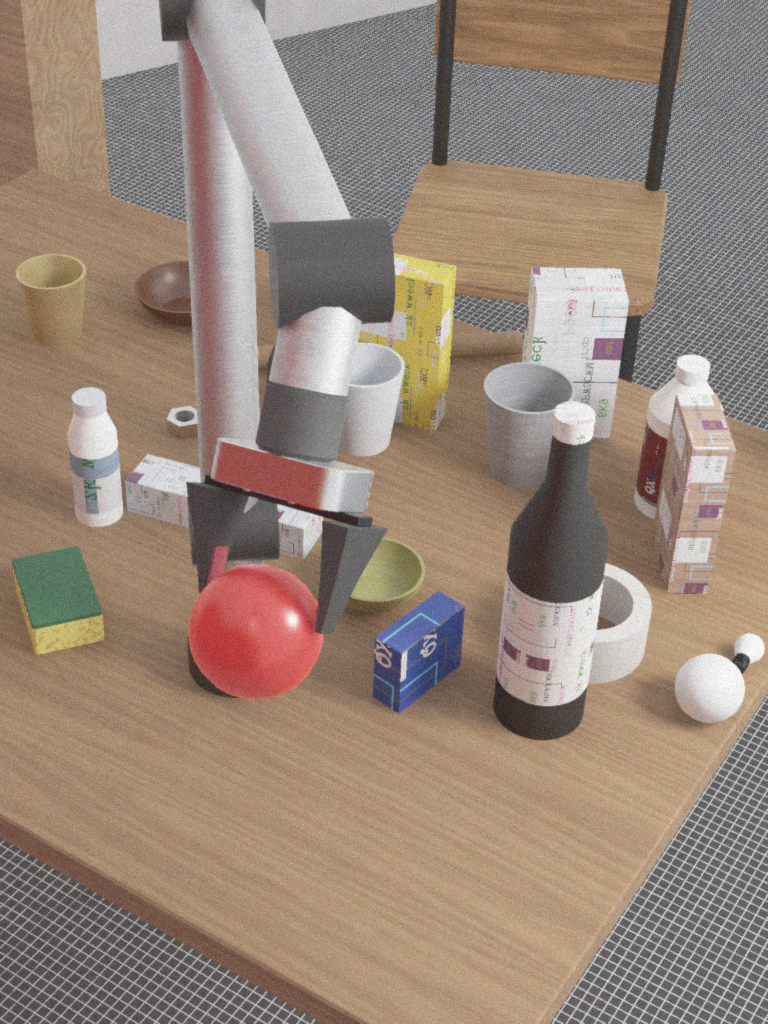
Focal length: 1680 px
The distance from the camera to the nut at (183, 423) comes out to 1.68 meters.
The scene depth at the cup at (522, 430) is 1.59 meters.
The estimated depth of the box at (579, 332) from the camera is 1.64 meters.
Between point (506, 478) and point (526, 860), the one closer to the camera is point (526, 860).
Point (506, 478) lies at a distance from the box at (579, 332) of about 0.16 meters.
